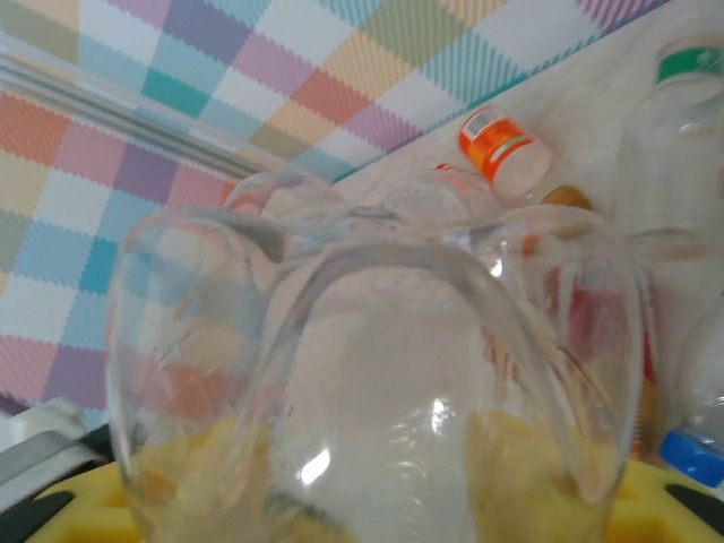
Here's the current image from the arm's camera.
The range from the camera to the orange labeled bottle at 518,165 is 39.4 cm.
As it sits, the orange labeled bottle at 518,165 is 6.3 cm tall.
